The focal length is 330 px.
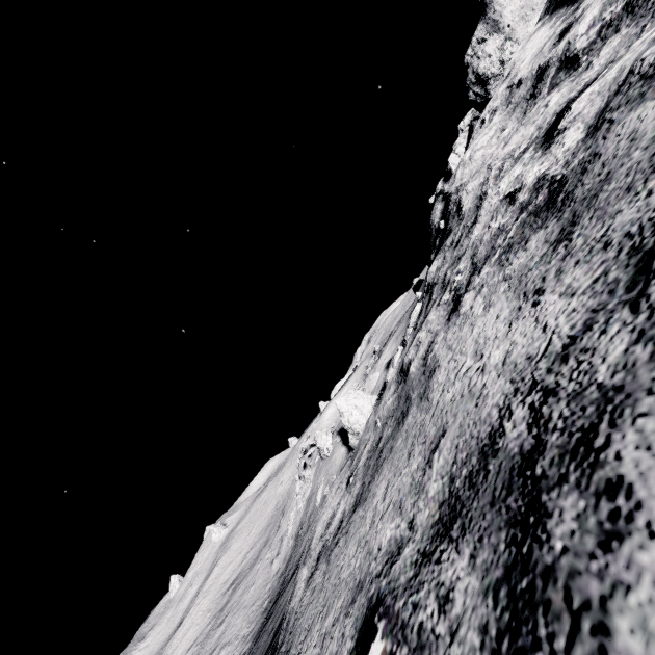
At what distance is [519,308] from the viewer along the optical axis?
1.92 meters

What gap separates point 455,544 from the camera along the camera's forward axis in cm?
138

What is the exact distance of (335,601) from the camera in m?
2.26

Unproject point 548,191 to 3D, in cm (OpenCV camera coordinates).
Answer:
(163, -100, 245)

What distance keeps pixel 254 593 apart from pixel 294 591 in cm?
3287

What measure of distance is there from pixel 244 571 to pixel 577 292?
46053 mm

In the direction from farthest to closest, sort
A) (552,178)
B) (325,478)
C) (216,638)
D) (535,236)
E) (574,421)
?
1. (216,638)
2. (325,478)
3. (552,178)
4. (535,236)
5. (574,421)

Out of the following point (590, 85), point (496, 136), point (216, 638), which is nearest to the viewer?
point (590, 85)

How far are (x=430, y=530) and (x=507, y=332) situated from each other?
114 cm

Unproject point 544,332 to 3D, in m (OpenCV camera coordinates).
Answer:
(1.01, 0.02, 1.54)

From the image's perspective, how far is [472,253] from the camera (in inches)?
130

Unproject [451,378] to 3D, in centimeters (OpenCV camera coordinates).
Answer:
(87, 36, 231)

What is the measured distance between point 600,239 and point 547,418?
2.94 feet

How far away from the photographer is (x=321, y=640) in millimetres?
2111

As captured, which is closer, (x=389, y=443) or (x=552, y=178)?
(x=552, y=178)

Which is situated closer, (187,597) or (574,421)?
(574,421)

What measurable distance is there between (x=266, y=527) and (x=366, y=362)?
24.7m

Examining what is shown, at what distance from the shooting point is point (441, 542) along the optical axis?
1.49m

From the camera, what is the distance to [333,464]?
85.1 ft

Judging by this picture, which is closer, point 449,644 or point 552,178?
point 449,644

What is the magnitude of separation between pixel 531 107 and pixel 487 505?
195 inches

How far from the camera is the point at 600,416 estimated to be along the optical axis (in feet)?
3.20

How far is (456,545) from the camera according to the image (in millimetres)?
1364
